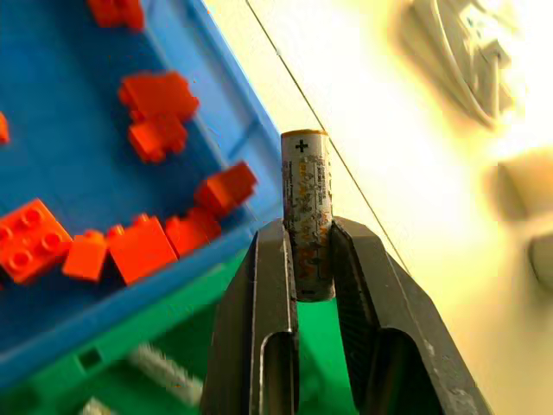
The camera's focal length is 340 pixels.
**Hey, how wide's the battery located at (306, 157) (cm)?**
About 1.3 cm across.

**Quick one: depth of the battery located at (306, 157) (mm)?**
Somewhere near 95 mm.

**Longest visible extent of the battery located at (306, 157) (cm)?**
4.7 cm, roughly.

